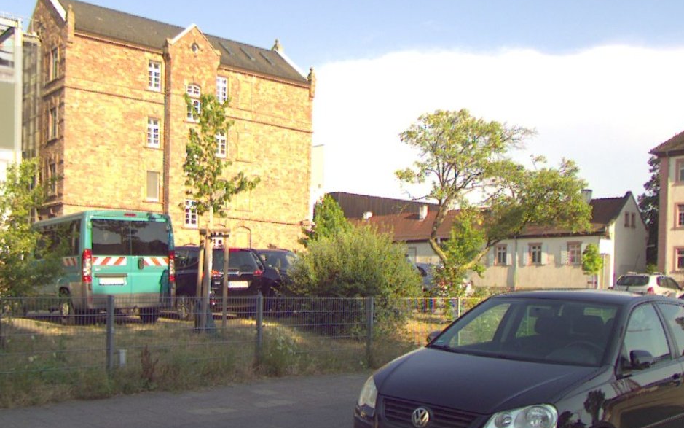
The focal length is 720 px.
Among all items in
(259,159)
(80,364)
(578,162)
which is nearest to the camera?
(80,364)

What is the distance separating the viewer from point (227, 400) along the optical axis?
8.09 m

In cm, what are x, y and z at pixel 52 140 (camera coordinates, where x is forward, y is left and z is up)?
(4837, 2007, 505)

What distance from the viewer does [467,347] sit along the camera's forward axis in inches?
218

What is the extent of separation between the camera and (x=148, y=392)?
8287mm

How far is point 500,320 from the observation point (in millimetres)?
6727

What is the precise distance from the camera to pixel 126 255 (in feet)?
44.2

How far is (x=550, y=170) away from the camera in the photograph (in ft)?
55.5

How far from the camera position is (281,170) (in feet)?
197

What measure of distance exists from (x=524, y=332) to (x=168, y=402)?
12.4 ft

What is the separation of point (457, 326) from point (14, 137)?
147ft

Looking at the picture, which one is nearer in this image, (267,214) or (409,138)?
(409,138)

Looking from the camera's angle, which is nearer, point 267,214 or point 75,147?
point 75,147

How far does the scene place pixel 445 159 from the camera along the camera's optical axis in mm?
19697

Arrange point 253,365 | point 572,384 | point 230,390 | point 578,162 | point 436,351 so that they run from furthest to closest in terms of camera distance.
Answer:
1. point 578,162
2. point 253,365
3. point 230,390
4. point 436,351
5. point 572,384

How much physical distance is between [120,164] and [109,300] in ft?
142

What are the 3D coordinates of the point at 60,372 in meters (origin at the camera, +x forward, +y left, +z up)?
(8.25, 3.41, -1.84)

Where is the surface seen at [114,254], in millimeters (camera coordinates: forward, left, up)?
(13282, 4331, -722)

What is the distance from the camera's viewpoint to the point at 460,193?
51.9 feet

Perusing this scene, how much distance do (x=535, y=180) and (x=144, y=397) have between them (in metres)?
11.4

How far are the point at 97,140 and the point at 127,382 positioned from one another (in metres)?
43.3

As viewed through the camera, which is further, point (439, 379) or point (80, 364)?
point (80, 364)

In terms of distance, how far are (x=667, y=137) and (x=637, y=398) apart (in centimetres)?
6219
